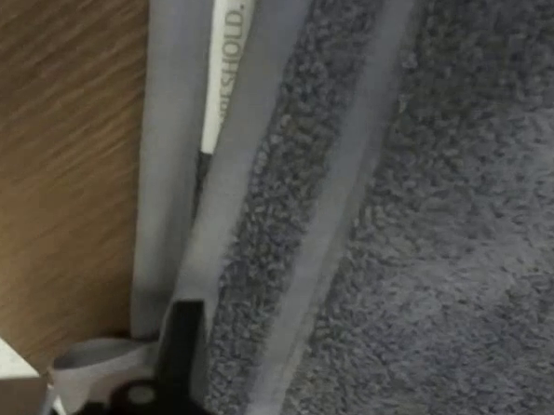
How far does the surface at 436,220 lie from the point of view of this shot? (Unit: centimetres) Looks like 18.6 centimetres.
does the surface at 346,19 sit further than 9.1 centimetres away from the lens Yes
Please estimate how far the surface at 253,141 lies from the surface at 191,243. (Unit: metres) It's about 0.034 metres.
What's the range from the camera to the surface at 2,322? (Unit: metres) 0.205 metres from the camera.
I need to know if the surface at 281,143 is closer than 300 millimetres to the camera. Yes
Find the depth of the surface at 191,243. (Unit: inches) It's 7.5 inches away.
